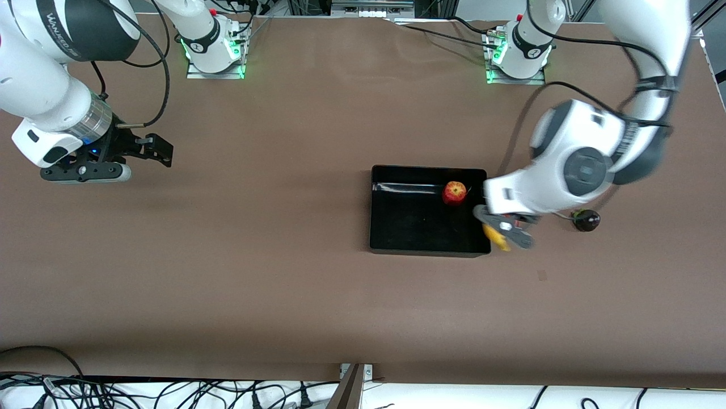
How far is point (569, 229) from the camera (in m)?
1.09
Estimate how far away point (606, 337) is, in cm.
99.5
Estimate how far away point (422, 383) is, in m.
0.96
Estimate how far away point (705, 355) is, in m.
0.98
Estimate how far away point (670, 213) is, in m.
1.10
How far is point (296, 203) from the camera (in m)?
1.12
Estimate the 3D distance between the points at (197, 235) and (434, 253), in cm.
69.4
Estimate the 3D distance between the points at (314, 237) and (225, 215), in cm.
27.6
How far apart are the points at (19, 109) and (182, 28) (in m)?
0.77
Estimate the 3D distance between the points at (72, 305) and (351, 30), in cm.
120.7
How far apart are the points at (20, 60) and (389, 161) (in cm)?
87.3
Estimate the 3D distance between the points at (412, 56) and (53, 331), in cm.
133.9
